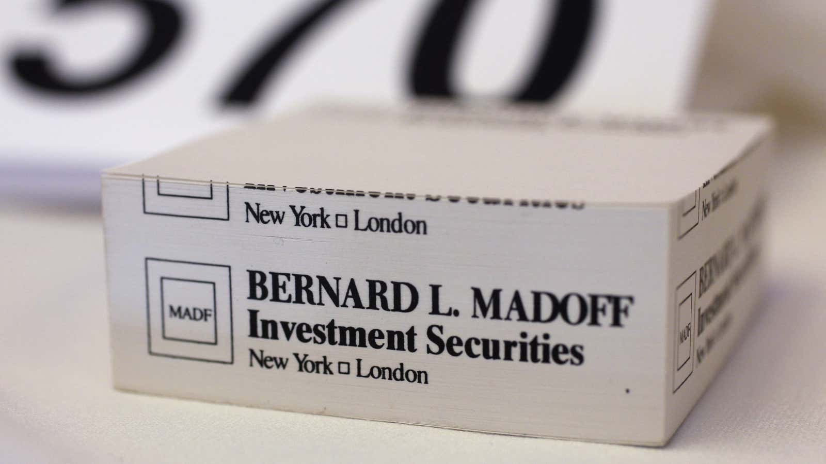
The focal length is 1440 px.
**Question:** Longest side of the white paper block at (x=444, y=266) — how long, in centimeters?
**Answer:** Approx. 10.0 cm

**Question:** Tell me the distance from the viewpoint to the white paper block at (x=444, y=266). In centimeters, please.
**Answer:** Approx. 21.7 cm

